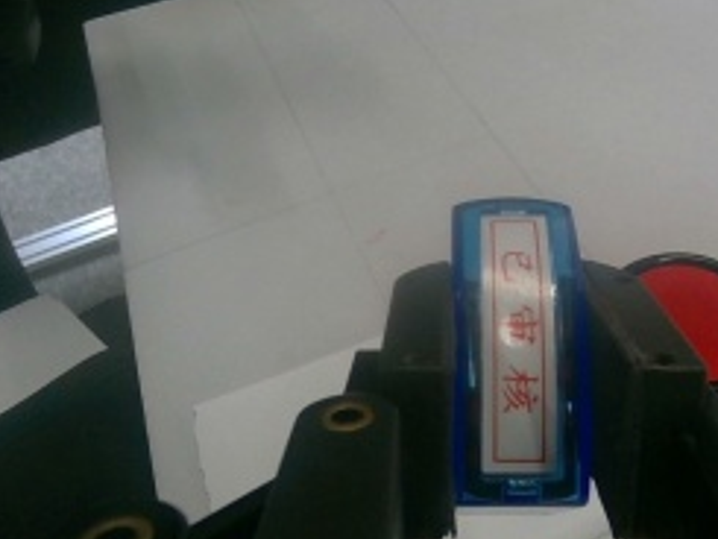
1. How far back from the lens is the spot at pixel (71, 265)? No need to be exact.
about 1426 mm
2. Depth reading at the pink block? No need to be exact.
not visible
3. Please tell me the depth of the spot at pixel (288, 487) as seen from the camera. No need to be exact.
about 62 mm
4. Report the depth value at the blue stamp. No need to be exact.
about 90 mm
